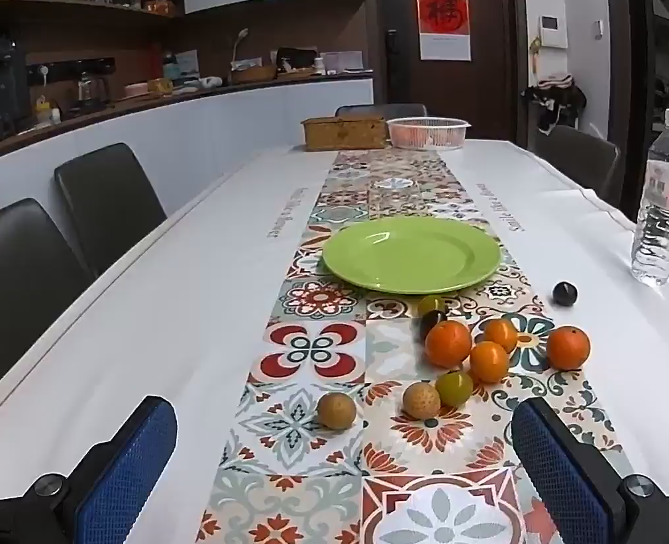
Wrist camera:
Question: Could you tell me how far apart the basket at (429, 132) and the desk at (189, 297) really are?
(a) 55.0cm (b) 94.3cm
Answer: b

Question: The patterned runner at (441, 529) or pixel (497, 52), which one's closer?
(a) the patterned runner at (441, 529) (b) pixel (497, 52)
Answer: a

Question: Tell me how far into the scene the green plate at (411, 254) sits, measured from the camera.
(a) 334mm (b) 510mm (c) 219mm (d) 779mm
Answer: b

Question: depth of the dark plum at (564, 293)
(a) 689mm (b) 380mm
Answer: b

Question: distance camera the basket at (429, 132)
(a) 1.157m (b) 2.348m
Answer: a

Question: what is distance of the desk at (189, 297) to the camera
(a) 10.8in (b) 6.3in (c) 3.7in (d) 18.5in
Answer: d

